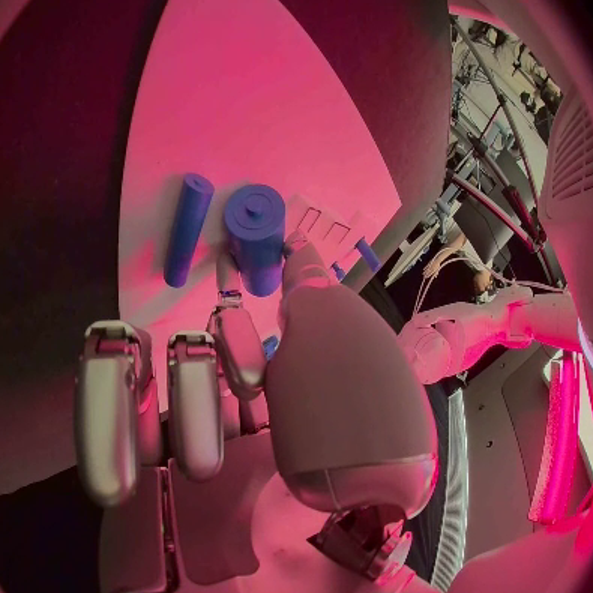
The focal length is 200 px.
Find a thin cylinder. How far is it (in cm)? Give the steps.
Position in the image: (188, 228)
Edge pixels: (169, 284), (201, 176)
Size in pixels = √((201 − 169)² + (284 − 176)²) = 113 px
Physical size ≈ 5.0 cm
Depth = focal length × physical size ÷ size in pixels = 200 × 5.0 ÷ 113 = 8.8 cm
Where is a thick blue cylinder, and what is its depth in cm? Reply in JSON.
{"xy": [257, 234], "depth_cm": 10.3}
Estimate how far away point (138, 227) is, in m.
0.083
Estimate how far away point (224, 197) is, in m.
0.104
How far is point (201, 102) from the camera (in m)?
0.062
